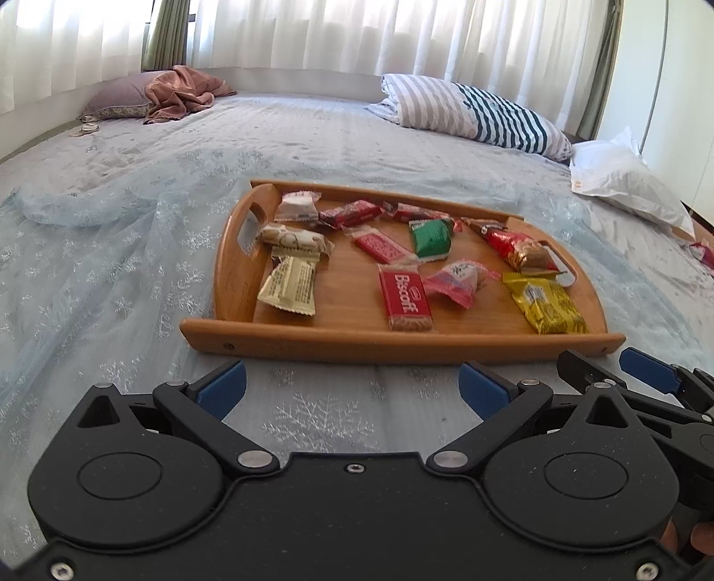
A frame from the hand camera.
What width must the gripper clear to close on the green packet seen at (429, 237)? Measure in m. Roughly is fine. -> It measures about 0.04 m.
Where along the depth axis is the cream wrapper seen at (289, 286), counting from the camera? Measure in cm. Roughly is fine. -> Close to 24 cm.
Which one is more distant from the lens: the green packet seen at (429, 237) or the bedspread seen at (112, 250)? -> Probably the green packet.
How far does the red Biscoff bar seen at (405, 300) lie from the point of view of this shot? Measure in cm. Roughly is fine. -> It's 25 cm away.
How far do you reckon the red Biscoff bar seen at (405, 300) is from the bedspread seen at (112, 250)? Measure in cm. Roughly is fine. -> Best guess: 27 cm.
